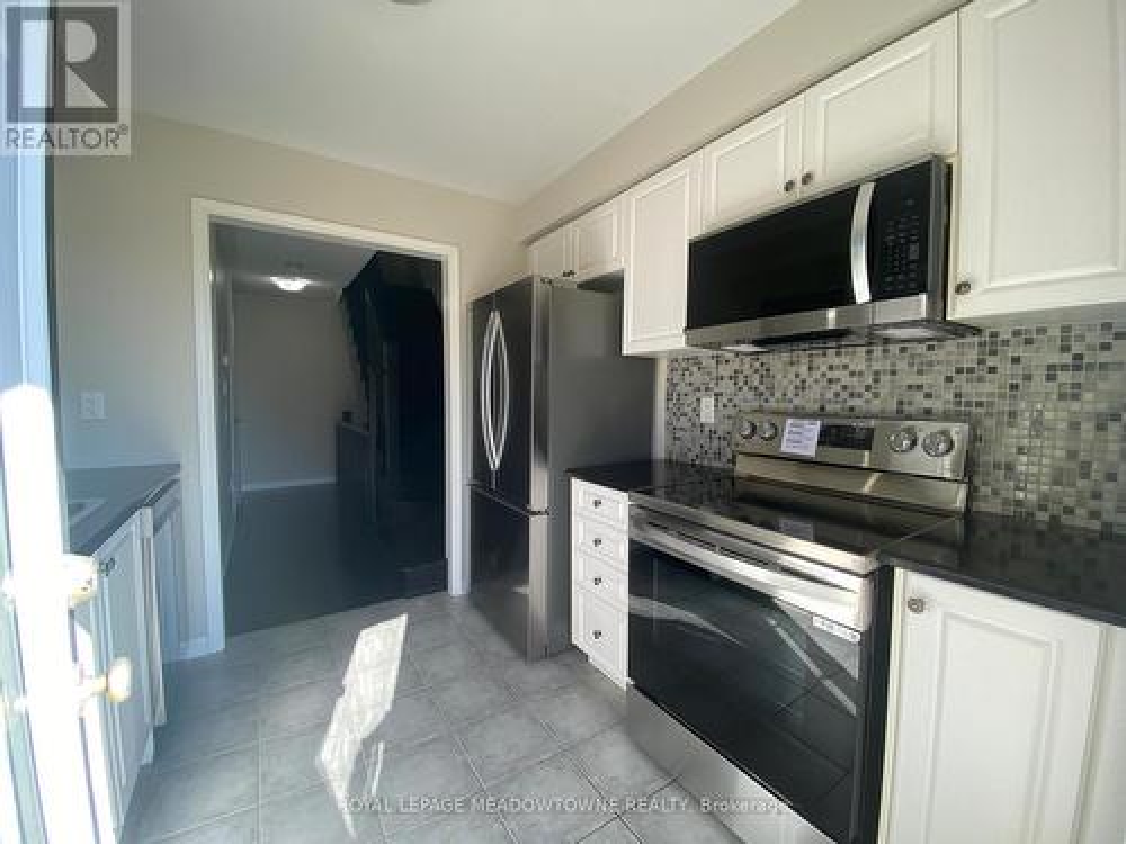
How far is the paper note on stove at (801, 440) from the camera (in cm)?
171.4
